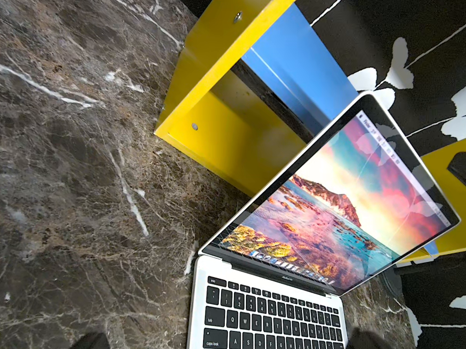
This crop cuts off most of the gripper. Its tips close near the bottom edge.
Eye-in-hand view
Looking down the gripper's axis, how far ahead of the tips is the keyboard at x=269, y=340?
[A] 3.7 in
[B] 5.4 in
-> B
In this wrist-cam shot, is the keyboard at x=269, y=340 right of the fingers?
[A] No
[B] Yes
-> B
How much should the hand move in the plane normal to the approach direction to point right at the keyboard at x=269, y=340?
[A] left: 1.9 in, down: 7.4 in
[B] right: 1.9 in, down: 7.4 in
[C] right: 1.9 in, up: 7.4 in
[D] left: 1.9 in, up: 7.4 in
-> B
